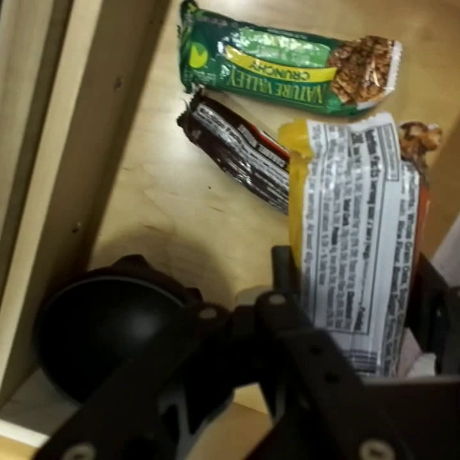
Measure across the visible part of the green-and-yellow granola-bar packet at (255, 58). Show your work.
Physical span ~ 13.4 cm
Endpoints: (179, 44), (395, 86)
Span in pixels = sqrt((395 - 179)**2 + (86 - 44)**2) = 220 px
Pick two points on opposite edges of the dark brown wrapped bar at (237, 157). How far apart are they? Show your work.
Physical span ~ 3.5 cm
Endpoints: (226, 173), (259, 129)
Span in pixels = sqrt((259 - 226)**2 + (173 - 129)**2) = 55 px
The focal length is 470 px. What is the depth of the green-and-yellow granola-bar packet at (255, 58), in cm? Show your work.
Distance = focal length * physical span / span in pixels = 470 * 13.4 / 220 = 28.6 cm
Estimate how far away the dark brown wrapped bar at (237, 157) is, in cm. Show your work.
Distance = focal length * physical span / span in pixels = 470 * 3.5 / 55 = 29.9 cm
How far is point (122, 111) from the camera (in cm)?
31.5
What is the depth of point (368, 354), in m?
0.153
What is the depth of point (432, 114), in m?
0.308
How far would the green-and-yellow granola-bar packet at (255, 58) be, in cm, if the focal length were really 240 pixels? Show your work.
Distance = focal length * physical span / span in pixels = 240 * 13.4 / 220 = 14.6 cm
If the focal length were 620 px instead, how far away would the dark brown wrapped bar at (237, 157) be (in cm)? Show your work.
Distance = focal length * physical span / span in pixels = 620 * 3.5 / 55 = 39.5 cm
